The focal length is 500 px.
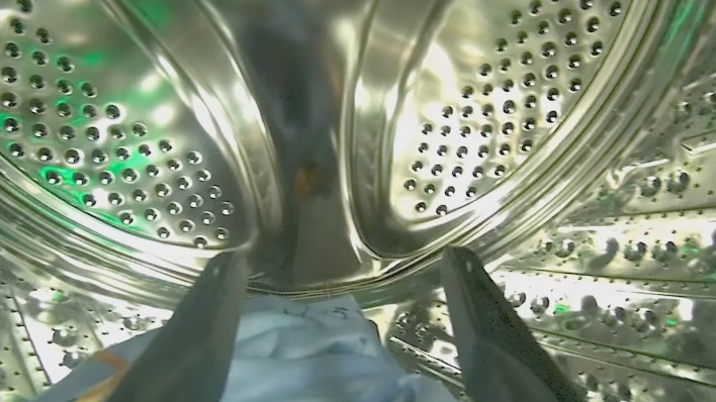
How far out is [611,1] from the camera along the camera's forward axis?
1.060 ft

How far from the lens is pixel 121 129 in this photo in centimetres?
33.3

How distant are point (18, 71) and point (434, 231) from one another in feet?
1.001

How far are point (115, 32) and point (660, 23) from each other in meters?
0.349

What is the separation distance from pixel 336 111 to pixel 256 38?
0.212 feet

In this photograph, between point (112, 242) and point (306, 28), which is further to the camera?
point (112, 242)

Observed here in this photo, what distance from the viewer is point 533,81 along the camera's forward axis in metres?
0.348

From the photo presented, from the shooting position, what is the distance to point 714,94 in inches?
11.22

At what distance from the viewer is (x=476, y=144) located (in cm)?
36.8

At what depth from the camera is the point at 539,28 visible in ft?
1.079

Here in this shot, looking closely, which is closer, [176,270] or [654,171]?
[654,171]

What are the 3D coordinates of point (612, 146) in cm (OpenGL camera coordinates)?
(17.8, 3.8, -35.0)

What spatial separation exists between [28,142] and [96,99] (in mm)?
59

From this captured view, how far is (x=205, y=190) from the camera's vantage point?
36.4 cm

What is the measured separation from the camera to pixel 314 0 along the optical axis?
278 mm

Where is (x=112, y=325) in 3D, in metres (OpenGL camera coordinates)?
(-0.164, -0.083, -0.335)

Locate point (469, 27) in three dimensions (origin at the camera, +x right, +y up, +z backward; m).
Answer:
(0.070, 0.110, -0.311)

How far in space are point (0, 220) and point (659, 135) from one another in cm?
44.1

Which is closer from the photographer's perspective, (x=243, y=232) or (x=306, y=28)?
(x=306, y=28)

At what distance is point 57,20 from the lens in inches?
11.40

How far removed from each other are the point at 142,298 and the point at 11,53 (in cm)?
18.5
